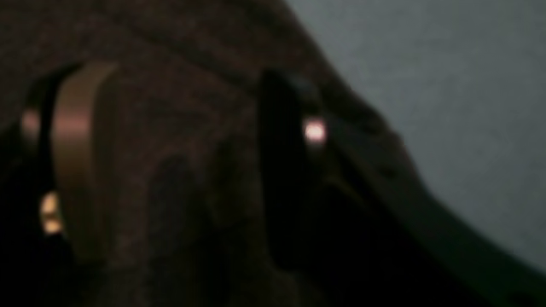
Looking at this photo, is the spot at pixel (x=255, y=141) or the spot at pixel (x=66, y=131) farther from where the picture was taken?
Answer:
The spot at pixel (x=255, y=141).
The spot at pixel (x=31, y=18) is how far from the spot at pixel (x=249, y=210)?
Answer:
99 mm.
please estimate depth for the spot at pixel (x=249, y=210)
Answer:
145 mm.
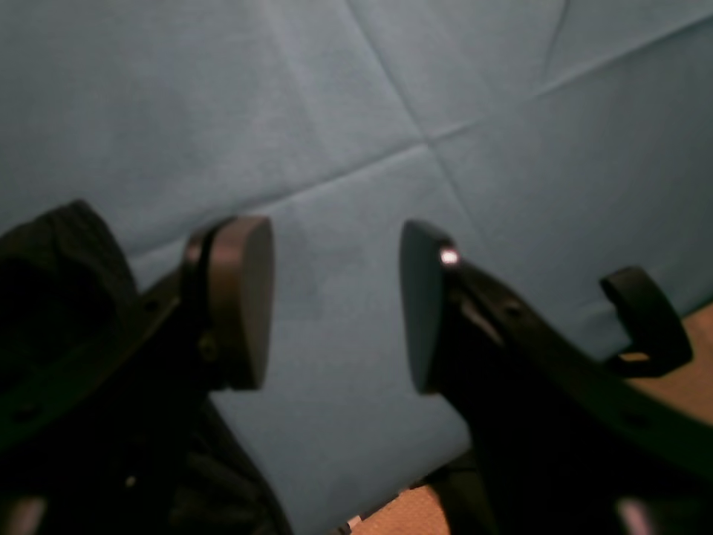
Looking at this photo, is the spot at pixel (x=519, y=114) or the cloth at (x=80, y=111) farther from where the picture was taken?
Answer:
The spot at pixel (x=519, y=114).
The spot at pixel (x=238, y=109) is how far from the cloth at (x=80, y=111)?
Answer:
94 mm.
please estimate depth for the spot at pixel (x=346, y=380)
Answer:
223 mm.
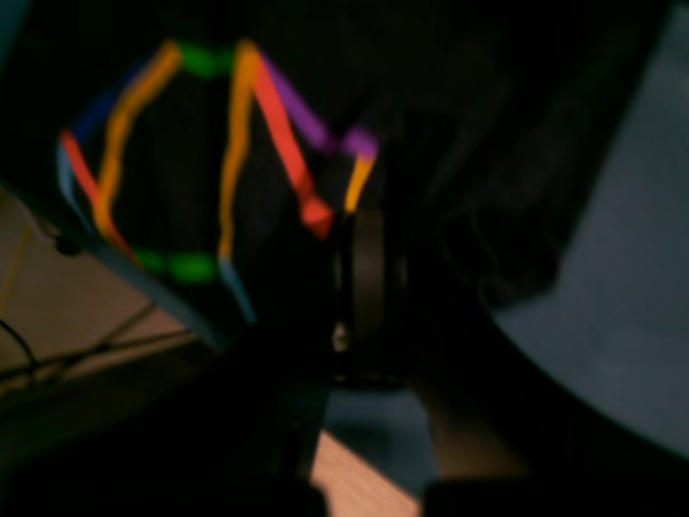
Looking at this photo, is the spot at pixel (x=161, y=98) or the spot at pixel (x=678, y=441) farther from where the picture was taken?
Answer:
The spot at pixel (x=161, y=98).
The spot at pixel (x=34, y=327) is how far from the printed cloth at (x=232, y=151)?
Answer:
1415 mm.
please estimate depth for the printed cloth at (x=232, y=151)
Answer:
147 mm.
